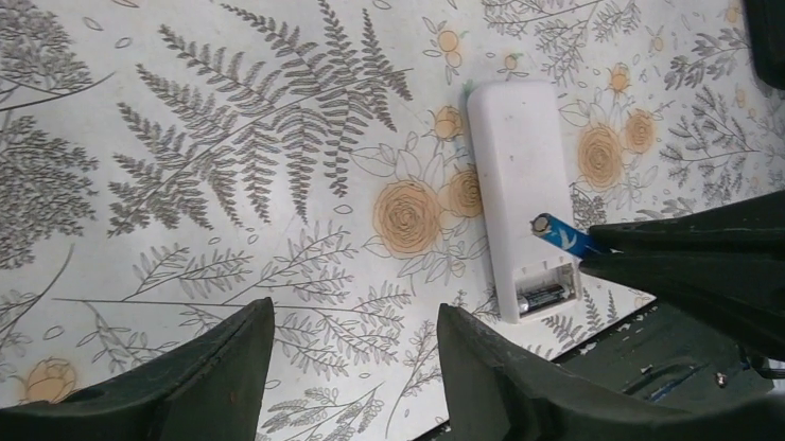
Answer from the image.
Q1. Please report the distance between the fingertips and the slim battery at pixel (550, 296).
A1. around 15.8cm

Q2. How far across, left or right, is the blue battery at pixel (553, 230) from the jaws?
A2. right 7.9cm

Q3. How much more forward travel do the fingers need to be level with the blue battery at pixel (553, 230)?
A3. around 4.5cm

